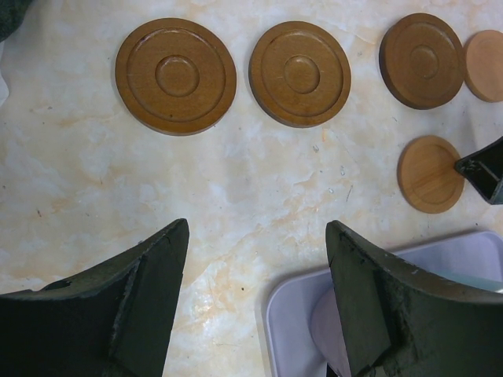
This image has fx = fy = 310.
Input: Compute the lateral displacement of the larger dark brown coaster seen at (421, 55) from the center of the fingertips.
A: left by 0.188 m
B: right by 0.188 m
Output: B
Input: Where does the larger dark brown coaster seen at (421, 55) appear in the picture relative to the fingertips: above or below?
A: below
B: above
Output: B
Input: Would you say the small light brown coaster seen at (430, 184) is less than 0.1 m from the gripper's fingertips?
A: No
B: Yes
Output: A
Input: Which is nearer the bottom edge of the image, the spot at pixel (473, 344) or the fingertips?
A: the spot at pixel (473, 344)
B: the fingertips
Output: A
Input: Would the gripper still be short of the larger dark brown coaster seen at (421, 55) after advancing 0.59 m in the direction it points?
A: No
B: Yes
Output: A
